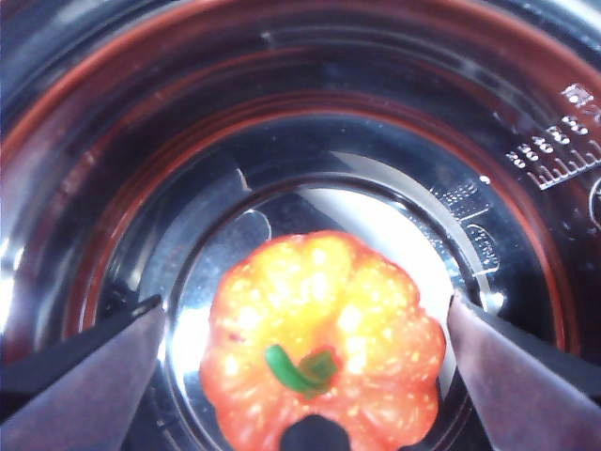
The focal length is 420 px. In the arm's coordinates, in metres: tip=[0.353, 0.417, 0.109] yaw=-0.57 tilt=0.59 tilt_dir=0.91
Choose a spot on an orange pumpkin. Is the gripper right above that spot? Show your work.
Orange pumpkin: pixel (329, 329)
Where the gripper would land: (307, 306)
Error right in the image ~ 0.004 m
Error up in the image ~ -0.007 m
Image right, in the arm's axes = (cos(yaw), sin(yaw)) = (cos(-0.57), sin(-0.57)) = (0.842, -0.540)
Image up, in the arm's axes = (-sin(yaw), cos(yaw)) = (0.540, 0.842)
Move = error right * image right + error up * image up = 0.004 * (0.842, -0.540) + (-0.007) * (0.540, 0.842) = (0.000, -0.008) m
Goal = tip + move = (0.353, 0.417) + (0.000, -0.008) = (0.353, 0.409) m
Distance to move = sqrt(0.000**2 + (-0.008)**2) = 0.008 m
Lined up (within 0.02 m)? 0.008 < 0.02, so yes
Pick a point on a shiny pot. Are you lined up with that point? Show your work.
Shiny pot: pixel (526, 123)
Where the gripper would land: (307, 306)
Error right in the image ~ 0.068 m
Error up in the image ~ 0.058 m
Image right, in the arm's axes = (cos(yaw), sin(yaw)) = (cos(-0.57), sin(-0.57)) = (0.842, -0.540)
Image up, in the arm's axes = (-sin(yaw), cos(yaw)) = (0.540, 0.842)
Move = error right * image right + error up * image up = 0.068 * (0.842, -0.540) + 0.058 * (0.540, 0.842) = (0.089, 0.012) m
Goal = tip + move = (0.353, 0.417) + (0.089, 0.012) = (0.442, 0.429) m
Distance to move = sqrt(0.089**2 + 0.012**2) = 0.090 m
Lined up (within 0.02 m)? 0.090 >= 0.02, so no
